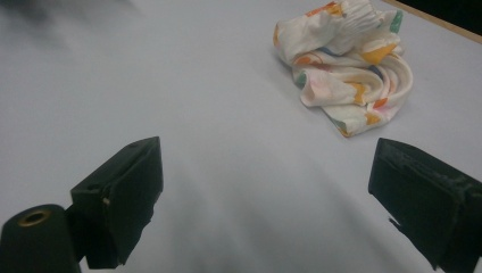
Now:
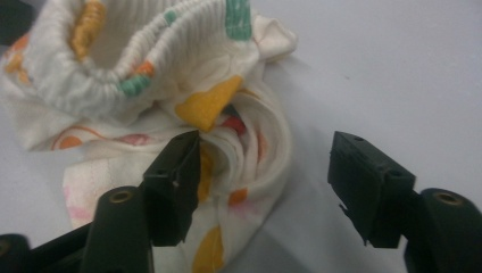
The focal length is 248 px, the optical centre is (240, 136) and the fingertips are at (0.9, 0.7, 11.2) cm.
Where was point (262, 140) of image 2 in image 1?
[392, 83]
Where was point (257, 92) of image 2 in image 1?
[397, 56]
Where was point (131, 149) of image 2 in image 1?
[327, 73]
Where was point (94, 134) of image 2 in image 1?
[318, 58]
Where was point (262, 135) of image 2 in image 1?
[391, 81]
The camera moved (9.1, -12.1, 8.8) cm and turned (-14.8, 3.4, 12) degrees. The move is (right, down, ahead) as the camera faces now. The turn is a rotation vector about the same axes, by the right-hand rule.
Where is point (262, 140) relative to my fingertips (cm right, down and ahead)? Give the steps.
Same point in image 1: (392, 83)
Lens distortion: small
Without the rotation = (392, 83) rotated by (14.8, -3.4, -12) degrees = (366, -19)
Shift in y = -19 − 140 = -159 px
Pixels from centre = -19 − 136 = -155 px
Depth = (focal length × move down − pixels from centre × move ahead) / shift = (248 × (-12.1) − (-155) × 8.8) / (-159) = (-3000.8 − (-1364)) / (-159) = -1636.8 / (-159) = 10.3 cm
Right of the camera = (x − centre x) × depth / focal length = (262 − 240) × 10.3 / 248 = 0.9 cm
Down from the camera = (y − centre y) × depth / focal length = (140 − 136) × 10.3 / 248 = 0.2 cm
Offset = (right, down, depth) − fingertips = (0.9, 0.2, 10.3) − (0.9, 0.7, 11.2) = (0.0, -0.5, -0.9) cm
Between the fingers? yes
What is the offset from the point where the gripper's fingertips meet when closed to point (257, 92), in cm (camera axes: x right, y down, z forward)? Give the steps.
Same point in image 1: (397, 56)
Lens distortion: small
Without the rotation = (397, 56) rotated by (14.8, -3.4, -12) degrees = (369, -53)
Shift in y = -53 − 92 = -145 px
Pixels from centre = -53 − 136 = -189 px
Depth = (focal length × move down − pixels from centre × move ahead) / shift = (248 × (-12.1) − (-189) × 8.8) / (-145) = (-3000.8 − (-1663.2)) / (-145) = -1337.6 / (-145) = 9.2 cm
Right of the camera = (x − centre x) × depth / focal length = (257 − 240) × 9.2 / 248 = 0.6 cm
Down from the camera = (y − centre y) × depth / focal length = (92 − 136) × 9.2 / 248 = -1.6 cm
Offset = (right, down, depth) − fingertips = (0.6, -1.6, 9.2) − (0.9, 0.7, 11.2) = (-0.3, -2.3, -2.0) cm
Between the fingers? no
